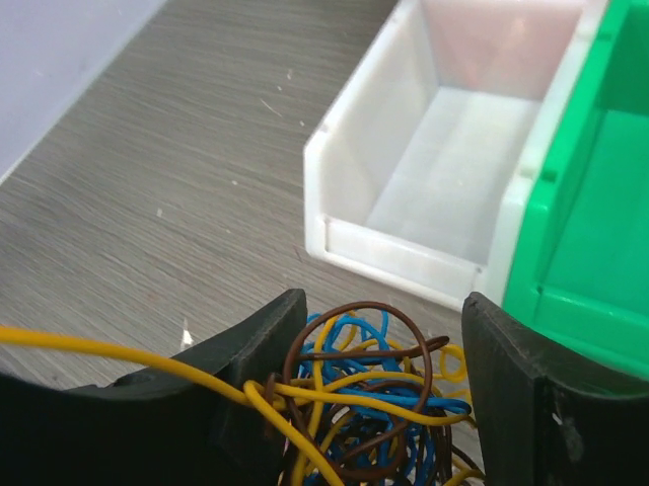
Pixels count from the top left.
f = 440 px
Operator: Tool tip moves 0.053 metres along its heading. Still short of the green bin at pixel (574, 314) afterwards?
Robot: no
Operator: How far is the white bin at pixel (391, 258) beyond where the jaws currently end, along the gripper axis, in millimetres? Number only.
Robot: 66
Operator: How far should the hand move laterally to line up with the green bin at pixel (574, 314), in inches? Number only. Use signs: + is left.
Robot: -3.4
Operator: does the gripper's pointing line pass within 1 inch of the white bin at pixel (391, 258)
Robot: no
